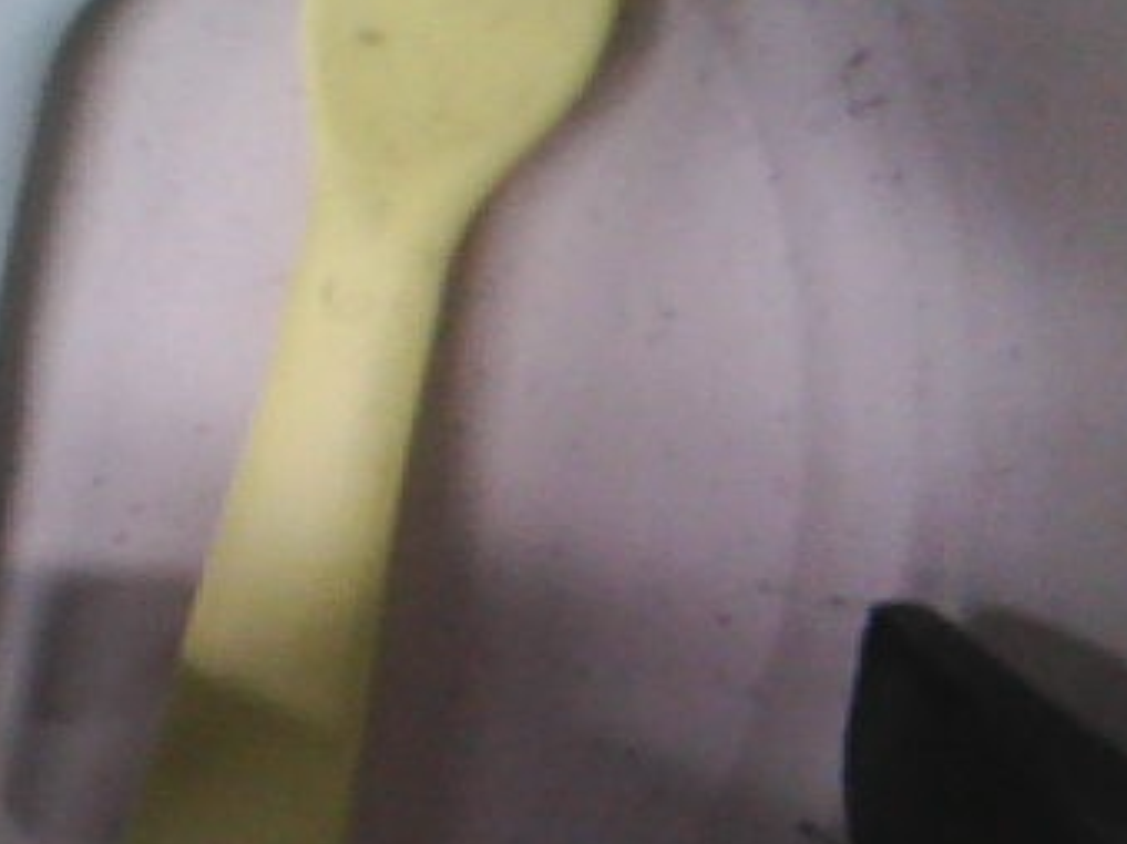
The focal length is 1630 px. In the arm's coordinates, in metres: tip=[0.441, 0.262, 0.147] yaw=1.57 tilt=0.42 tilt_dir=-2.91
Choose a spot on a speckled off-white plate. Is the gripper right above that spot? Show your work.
Speckled off-white plate: pixel (882, 290)
Spot straight below the gripper: (463, 704)
Error right in the image ≈ 0.034 m
Error up in the image ≈ 0.032 m
Image right, in the arm's axes = (cos(yaw), sin(yaw)) = (cos(1.57), sin(1.57)) = (0.001, 1.000)
Image up, in the arm's axes = (-sin(yaw), cos(yaw)) = (-1.000, 0.001)
Move = error right · image right + error up · image up = 0.034 · (0.001, 1.000) + 0.032 · (-1.000, 0.001) = (-0.032, 0.034) m
Target = tip + move = (0.441, 0.262) + (-0.032, 0.034) = (0.409, 0.296) m
Distance to move = √((-0.032)² + 0.034²) = 0.047 m
Lined up (within 0.02 m)? 0.047 ≥ 0.02, so no
